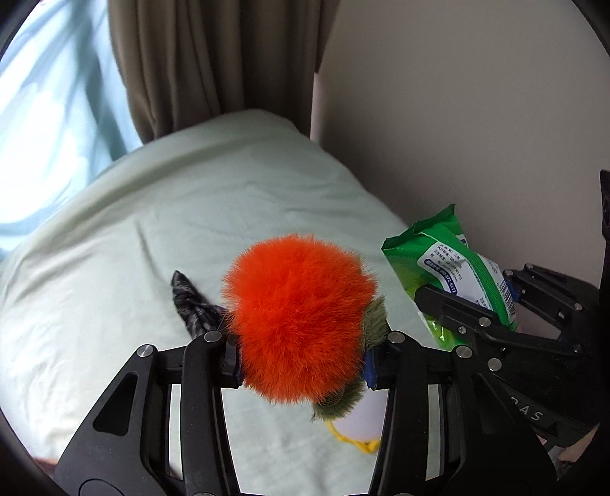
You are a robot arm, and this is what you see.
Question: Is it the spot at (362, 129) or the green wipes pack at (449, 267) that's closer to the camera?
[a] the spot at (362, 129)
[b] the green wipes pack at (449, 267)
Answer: b

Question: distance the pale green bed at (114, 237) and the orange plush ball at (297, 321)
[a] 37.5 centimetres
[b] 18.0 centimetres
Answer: a

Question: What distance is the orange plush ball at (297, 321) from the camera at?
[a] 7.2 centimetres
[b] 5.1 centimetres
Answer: a

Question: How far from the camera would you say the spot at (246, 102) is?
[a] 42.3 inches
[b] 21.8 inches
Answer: b

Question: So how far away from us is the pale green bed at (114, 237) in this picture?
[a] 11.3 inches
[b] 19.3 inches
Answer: a

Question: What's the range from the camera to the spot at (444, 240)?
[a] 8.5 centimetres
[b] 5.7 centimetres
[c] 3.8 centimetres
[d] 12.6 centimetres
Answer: d

